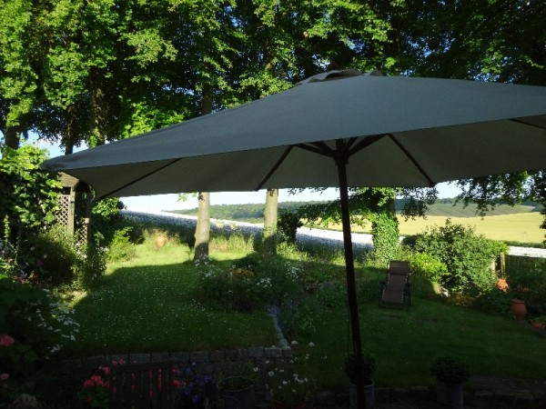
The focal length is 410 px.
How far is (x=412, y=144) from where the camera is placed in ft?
12.0

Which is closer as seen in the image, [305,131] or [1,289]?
[305,131]

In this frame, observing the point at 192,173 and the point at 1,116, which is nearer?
the point at 192,173

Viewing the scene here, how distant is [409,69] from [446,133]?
12.3 meters

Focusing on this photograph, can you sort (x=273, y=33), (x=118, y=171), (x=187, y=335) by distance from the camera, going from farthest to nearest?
(x=273, y=33)
(x=187, y=335)
(x=118, y=171)

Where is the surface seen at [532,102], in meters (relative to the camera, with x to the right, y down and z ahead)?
(1.09, -0.43, 1.71)

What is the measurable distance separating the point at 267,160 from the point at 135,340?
3086 millimetres

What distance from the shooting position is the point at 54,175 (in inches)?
382

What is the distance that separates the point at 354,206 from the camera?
15.9 m

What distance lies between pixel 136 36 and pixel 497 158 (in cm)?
1233

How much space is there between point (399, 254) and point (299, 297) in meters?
6.07

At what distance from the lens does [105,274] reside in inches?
407

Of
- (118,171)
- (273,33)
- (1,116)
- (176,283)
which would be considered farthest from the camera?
(1,116)

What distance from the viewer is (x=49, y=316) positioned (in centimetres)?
482

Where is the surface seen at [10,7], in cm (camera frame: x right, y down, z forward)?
(-742, -557, 1148)

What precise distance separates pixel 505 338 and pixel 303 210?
1077 centimetres

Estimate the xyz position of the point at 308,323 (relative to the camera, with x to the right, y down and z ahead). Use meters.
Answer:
(0.61, 2.00, 6.84)

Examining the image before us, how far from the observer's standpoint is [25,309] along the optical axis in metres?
4.33

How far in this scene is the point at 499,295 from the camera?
9062 mm

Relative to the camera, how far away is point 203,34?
548 inches

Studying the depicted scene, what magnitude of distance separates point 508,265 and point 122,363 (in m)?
11.4

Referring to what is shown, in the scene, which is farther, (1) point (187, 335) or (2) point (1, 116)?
(2) point (1, 116)

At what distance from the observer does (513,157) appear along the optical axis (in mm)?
3424
